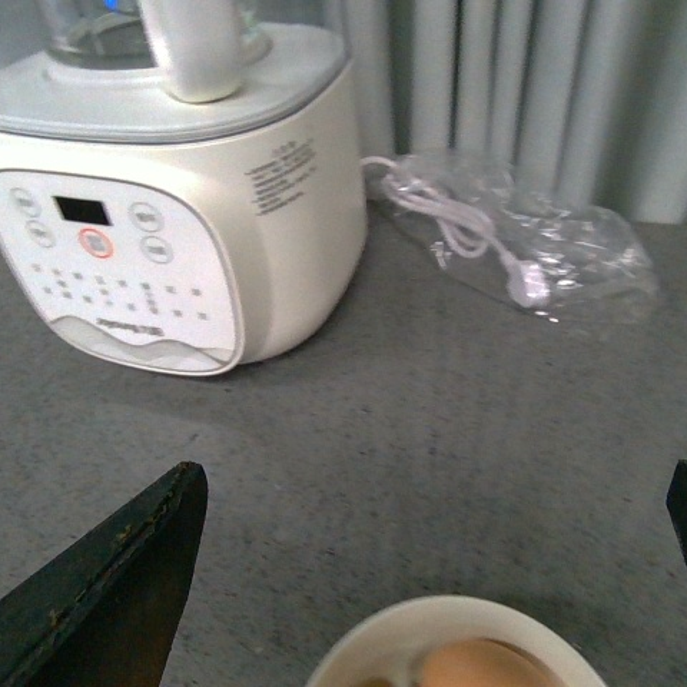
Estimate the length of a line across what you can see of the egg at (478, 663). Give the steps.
Real size ≈ 4.1 cm
Edge pixels: (422, 663), (533, 663)
Apparent size = 533 − 422 = 111 px
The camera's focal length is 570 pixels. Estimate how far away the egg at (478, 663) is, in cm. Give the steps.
Distance = focal length × real size / apparent size = 570 × 4.1 / 111 = 21.1 cm
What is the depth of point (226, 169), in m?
0.280
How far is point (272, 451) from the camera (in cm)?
34.2
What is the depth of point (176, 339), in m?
0.340
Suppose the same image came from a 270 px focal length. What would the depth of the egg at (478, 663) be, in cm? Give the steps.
Distance = focal length × real size / apparent size = 270 × 4.1 / 111 = 10.0 cm
